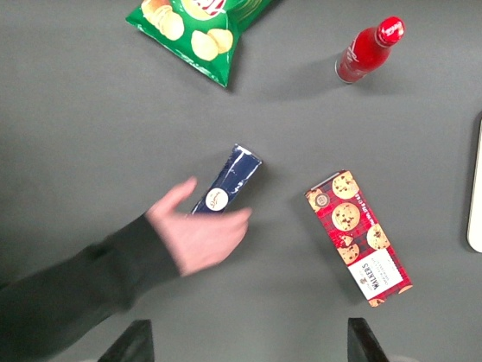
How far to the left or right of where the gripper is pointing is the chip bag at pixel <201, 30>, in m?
left 0.076 metres
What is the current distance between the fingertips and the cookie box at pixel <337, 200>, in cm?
approximately 35.1 centimetres
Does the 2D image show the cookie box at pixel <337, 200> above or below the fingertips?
above
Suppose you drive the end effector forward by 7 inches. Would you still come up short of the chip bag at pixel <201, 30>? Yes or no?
yes
